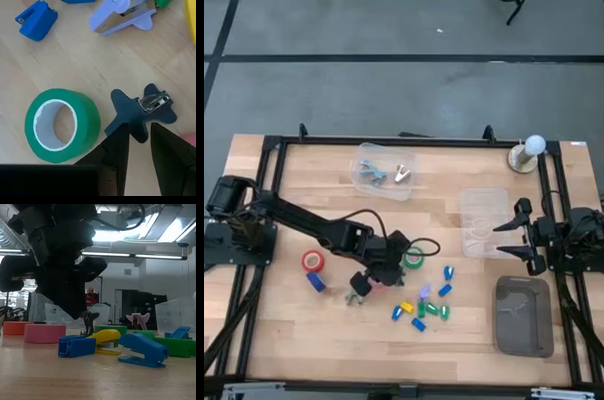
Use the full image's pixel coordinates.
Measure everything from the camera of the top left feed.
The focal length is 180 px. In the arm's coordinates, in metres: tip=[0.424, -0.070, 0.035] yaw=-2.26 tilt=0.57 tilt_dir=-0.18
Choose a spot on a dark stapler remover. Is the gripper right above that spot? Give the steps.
Dark stapler remover: at (141, 110)
Where the gripper would land: (141, 130)
Gap right in the picture: about 0.000 m
Gap up in the picture: about 0.012 m
Picture right, in the arm's axes = (cos(yaw), sin(yaw)) = (cos(-2.26), sin(-2.26)) = (-0.636, -0.772)
Picture up, in the arm's axes = (-sin(yaw), cos(yaw)) = (0.772, -0.636)
Move = gap right * picture right + gap up * picture up = 0.000 * (-0.636, -0.772) + 0.012 * (0.772, -0.636) = (0.009, -0.008) m
Target = tip + move = (0.424, -0.070) + (0.009, -0.008) = (0.433, -0.078) m
Distance to move = sqrt(0.009^2 + (-0.008)^2) = 0.012 m
Lined up (within 0.02 m)? 0.012 < 0.02, so yes
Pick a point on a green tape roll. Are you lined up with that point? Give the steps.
Green tape roll: at (60, 124)
Where the gripper would land: (141, 130)
Gap right in the picture: about -0.085 m
Gap up in the picture: about 0.004 m
Picture right, in the arm's axes = (cos(yaw), sin(yaw)) = (cos(-2.26), sin(-2.26)) = (-0.636, -0.772)
Picture up, in the arm's axes = (-sin(yaw), cos(yaw)) = (0.772, -0.636)
Move = gap right * picture right + gap up * picture up = -0.085 * (-0.636, -0.772) + 0.004 * (0.772, -0.636) = (0.057, 0.063) m
Target = tip + move = (0.424, -0.070) + (0.057, 0.063) = (0.481, -0.007) m
Distance to move = sqrt(0.057^2 + 0.063^2) = 0.085 m
Lined up (within 0.02 m)? 0.085 >= 0.02, so no
